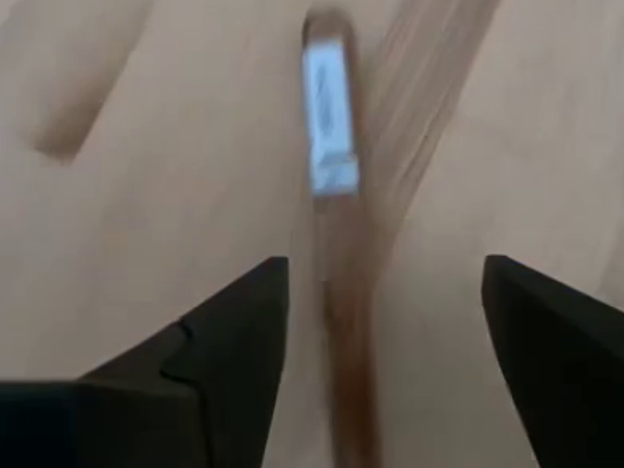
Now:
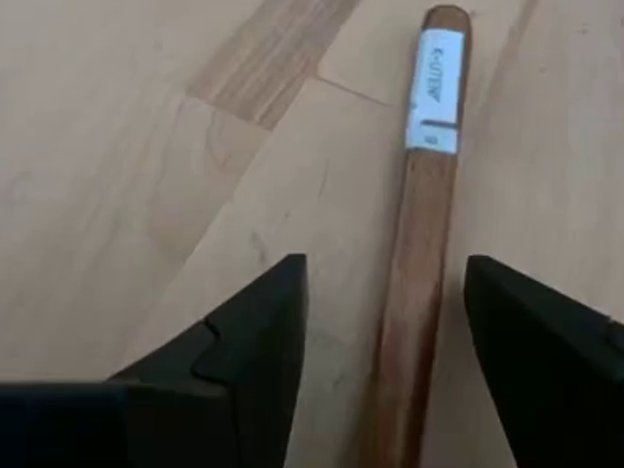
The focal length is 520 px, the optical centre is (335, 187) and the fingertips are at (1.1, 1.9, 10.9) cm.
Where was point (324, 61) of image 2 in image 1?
[463, 95]
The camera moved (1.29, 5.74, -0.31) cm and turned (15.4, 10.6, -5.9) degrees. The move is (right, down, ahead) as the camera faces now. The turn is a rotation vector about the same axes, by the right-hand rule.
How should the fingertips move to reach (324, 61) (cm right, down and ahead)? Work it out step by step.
In image 1: (463, 95)
Lens distortion: small
Corrected for the turn = (463, 95) rotated by (-15.4, -10.6, 5.9) degrees = (365, 245)
Disparity in y = 245 - 61 = 184 px
Pixels from centre = 245 - 187 = 58 px
Depth = (focal length * move down - pixels from centre * move ahead) / disparity = (520 * 5.74 - 58 * (-0.31)) / 184 = (2984.8 - (-17.98)) / 184 = 3002.78 / 184 = 16.3 cm
Right of the camera = (x - centre x) * depth / focal length = (324 - 335) * 16.3 / 520 = -0.3 cm
Down from the camera = (y - centre y) * depth / focal length = (61 - 187) * 16.3 / 520 = -3.9 cm
Offset = (right, down, depth) - fingertips = (-0.3, -3.9, 16.3) - (1.1, 1.9, 10.9) = (-1.4, -5.8, 5.4) cm
Between the fingers? no
